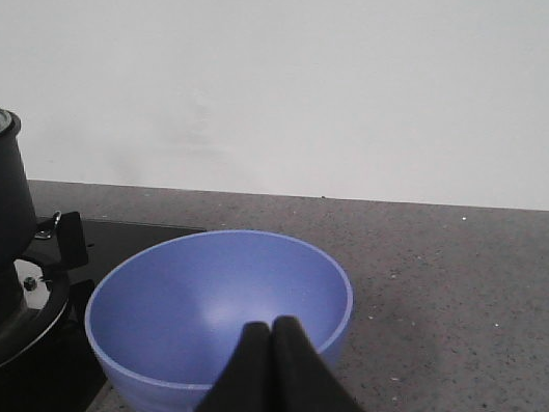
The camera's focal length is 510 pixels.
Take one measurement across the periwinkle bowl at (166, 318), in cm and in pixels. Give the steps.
Physical size ~ 14.6 cm
Opposite edges: (100, 363), (341, 267)
Size in pixels = sqrt((341 - 100)**2 + (363 - 267)**2) = 259 px
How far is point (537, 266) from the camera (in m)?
0.442
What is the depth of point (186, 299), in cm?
34.3
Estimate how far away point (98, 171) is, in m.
0.632
